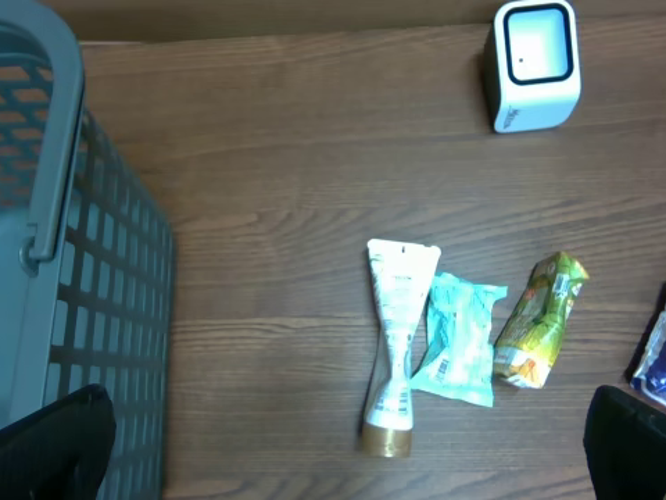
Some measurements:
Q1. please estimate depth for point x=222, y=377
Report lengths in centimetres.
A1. roughly 48.2 cm

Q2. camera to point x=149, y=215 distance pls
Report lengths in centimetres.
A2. roughly 42.1 cm

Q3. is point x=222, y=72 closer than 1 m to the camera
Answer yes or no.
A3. yes

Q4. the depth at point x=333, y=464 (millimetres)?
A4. roughly 451 mm

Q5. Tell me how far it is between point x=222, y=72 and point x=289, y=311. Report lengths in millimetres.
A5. roughly 328 mm

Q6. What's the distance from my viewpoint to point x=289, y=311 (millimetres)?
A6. roughly 497 mm

